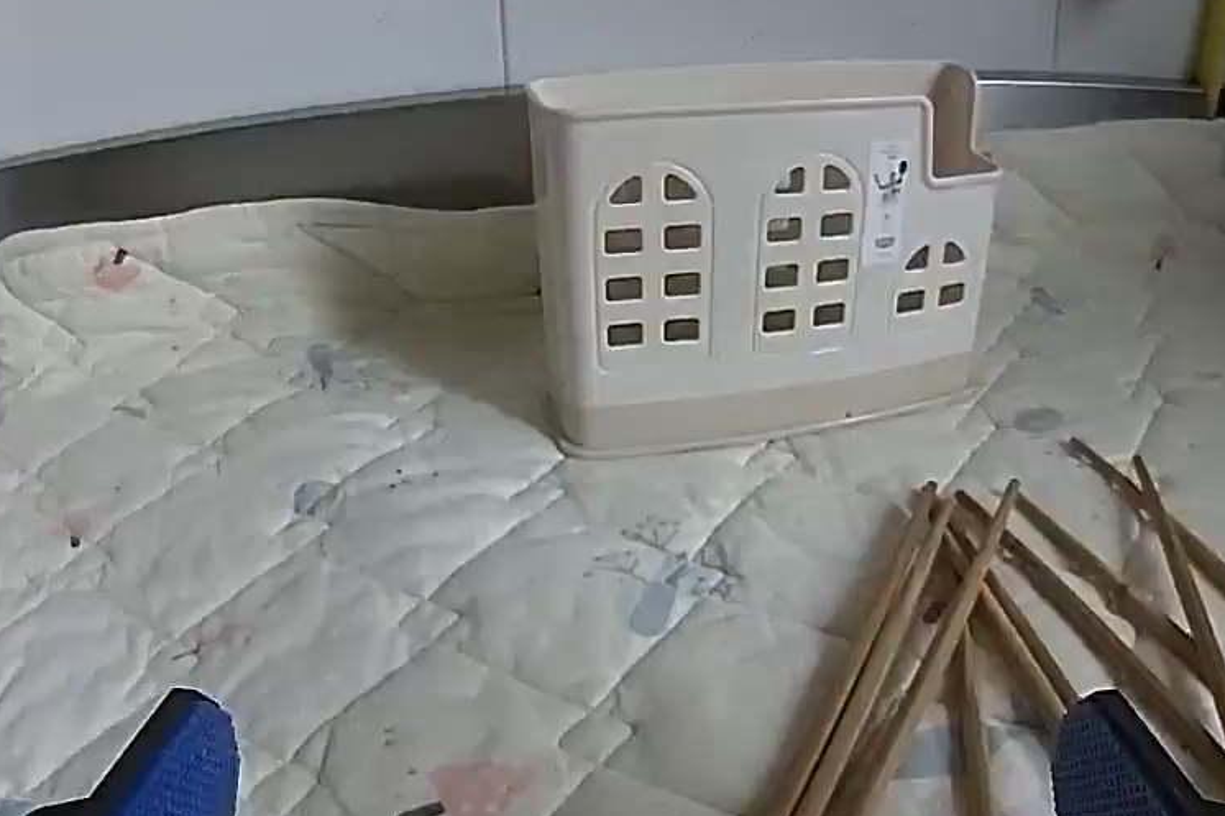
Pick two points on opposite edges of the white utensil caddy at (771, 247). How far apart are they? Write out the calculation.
Actual span ≈ 15.6 cm
Opposite edges: (758, 66), (786, 432)
Apparent span = √((786 - 758)² + (432 - 66)²) = 367 px
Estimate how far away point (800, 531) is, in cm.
36.8
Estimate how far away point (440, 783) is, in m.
0.268
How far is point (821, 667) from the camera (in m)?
0.306
